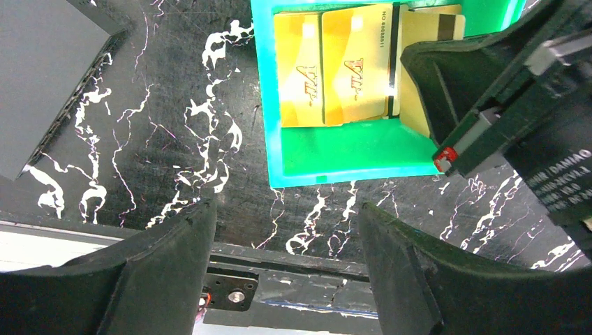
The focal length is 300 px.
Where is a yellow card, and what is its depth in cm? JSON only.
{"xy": [356, 27], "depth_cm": 21.2}
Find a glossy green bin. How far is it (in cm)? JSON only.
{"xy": [371, 149], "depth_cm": 22.2}
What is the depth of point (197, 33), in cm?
22.3
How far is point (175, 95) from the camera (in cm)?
24.7
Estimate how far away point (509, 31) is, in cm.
12.5
